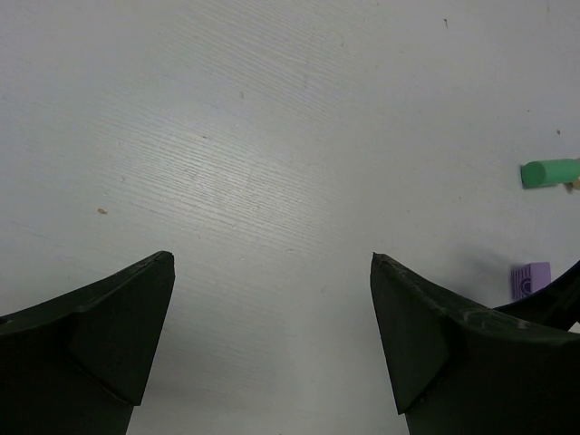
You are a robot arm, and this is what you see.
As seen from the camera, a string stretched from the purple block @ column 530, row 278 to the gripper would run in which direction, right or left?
Left
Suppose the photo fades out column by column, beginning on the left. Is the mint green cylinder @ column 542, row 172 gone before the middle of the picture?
No
